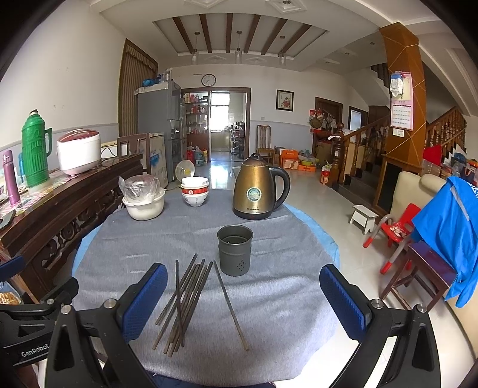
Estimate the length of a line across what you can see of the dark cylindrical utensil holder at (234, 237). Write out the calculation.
Physical size ≈ 6.6 cm
Opposite edges: (219, 250), (250, 250)
Size in pixels = 250 - 219 = 31 px
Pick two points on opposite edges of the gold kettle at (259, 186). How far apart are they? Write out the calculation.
Physical size ≈ 20.5 cm
Opposite edges: (242, 217), (272, 166)
Size in pixels = sqrt((272 - 242)^2 + (217 - 166)^2) = 59 px
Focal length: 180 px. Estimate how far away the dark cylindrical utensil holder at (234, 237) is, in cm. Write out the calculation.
Distance = focal length * physical size / size in pixels = 180 * 6.6 / 31 = 38.3 cm
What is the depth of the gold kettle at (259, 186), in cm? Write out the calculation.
Distance = focal length * physical size / size in pixels = 180 * 20.5 / 59 = 62.5 cm
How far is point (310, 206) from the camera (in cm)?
223.2
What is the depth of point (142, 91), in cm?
226.4
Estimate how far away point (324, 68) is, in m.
3.474
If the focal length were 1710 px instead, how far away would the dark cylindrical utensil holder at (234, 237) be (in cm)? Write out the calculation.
Distance = focal length * physical size / size in pixels = 1710 * 6.6 / 31 = 364.1 cm
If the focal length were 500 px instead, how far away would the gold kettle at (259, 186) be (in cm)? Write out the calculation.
Distance = focal length * physical size / size in pixels = 500 * 20.5 / 59 = 173.7 cm
